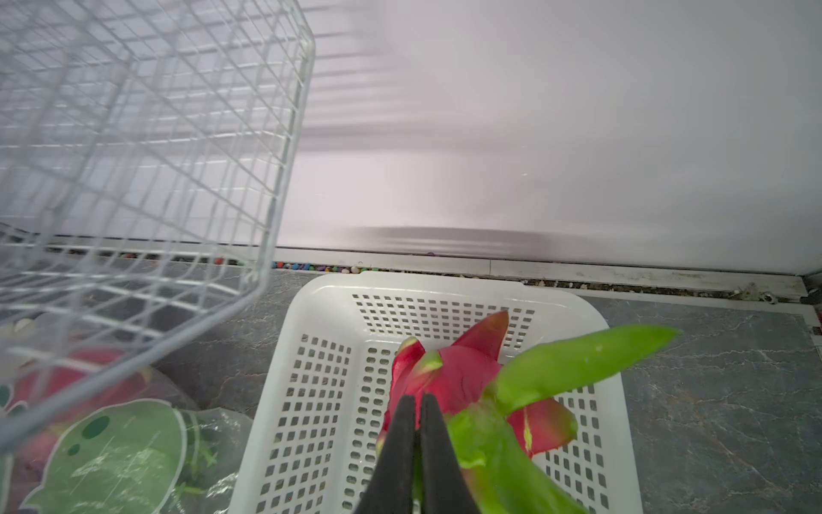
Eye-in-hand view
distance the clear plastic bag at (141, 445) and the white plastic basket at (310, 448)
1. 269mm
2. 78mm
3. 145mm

3

